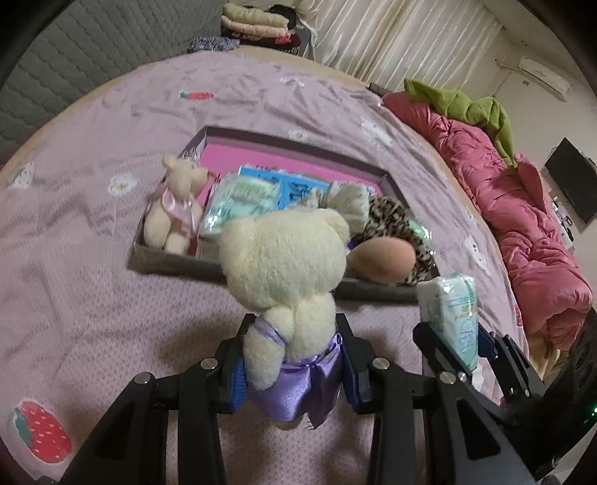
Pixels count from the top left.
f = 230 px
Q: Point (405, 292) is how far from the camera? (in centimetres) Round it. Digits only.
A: 21
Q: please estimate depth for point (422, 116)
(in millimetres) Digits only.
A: 737
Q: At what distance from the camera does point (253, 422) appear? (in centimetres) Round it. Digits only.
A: 13
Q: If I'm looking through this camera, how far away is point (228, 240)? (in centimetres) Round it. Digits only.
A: 8
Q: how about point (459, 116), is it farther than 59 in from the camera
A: No.
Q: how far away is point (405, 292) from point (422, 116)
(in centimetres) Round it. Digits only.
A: 95
